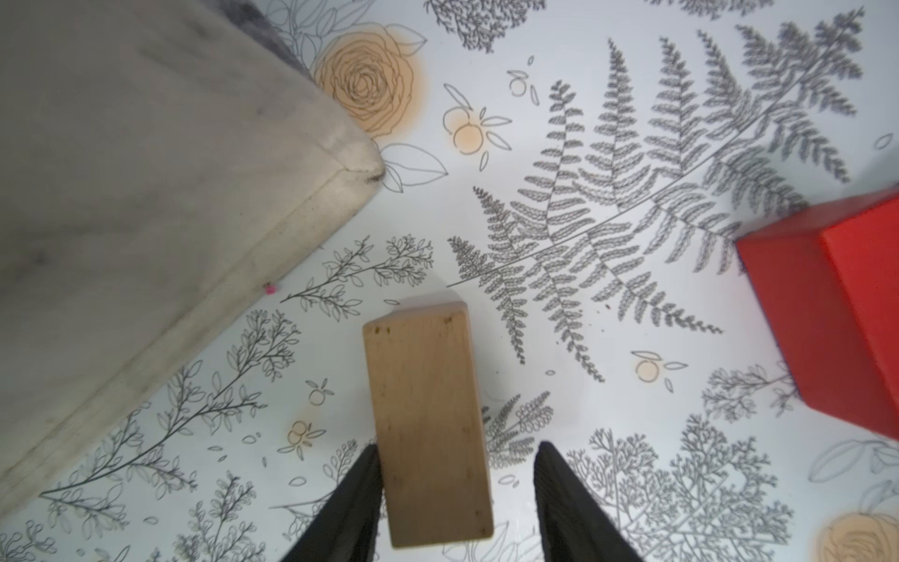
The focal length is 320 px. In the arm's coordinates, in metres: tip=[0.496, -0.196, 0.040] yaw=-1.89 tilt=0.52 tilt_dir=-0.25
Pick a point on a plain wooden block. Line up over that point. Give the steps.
Plain wooden block: at (429, 424)
Spot straight below the gripper: (454, 457)
Offset right in the picture ≈ -0.007 m
Offset up in the picture ≈ 0.014 m
Picture right, in the arm's axes = (cos(yaw), sin(yaw)) = (cos(-1.89), sin(-1.89)) = (-0.314, -0.949)
Picture up, in the arm's axes = (-sin(yaw), cos(yaw)) = (0.949, -0.314)
Move = offset right × picture right + offset up × picture up = -0.007 × (-0.314, -0.949) + 0.014 × (0.949, -0.314) = (0.015, 0.002) m
Goal = tip + move = (0.496, -0.196) + (0.015, 0.002) = (0.511, -0.194) m
Distance to move = √(0.015² + 0.002²) = 0.015 m
Lined up before the move (within 0.02 m)? 0.015 < 0.02, so yes
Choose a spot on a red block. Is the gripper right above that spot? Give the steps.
Red block: at (822, 260)
Spot straight below the gripper: (454, 457)
Offset right in the picture ≈ 0.100 m
Offset up in the picture ≈ 0.054 m
Picture right, in the arm's axes = (cos(yaw), sin(yaw)) = (cos(-1.89), sin(-1.89)) = (-0.314, -0.949)
Picture up, in the arm's axes = (-sin(yaw), cos(yaw)) = (0.949, -0.314)
Move = offset right × picture right + offset up × picture up = 0.100 × (-0.314, -0.949) + 0.054 × (0.949, -0.314) = (0.020, -0.112) m
Goal = tip + move = (0.496, -0.196) + (0.020, -0.112) = (0.516, -0.308) m
Distance to move = √(0.020² + (-0.112)²) = 0.114 m
Lined up (within 0.02 m)? 0.114 ≥ 0.02, so no
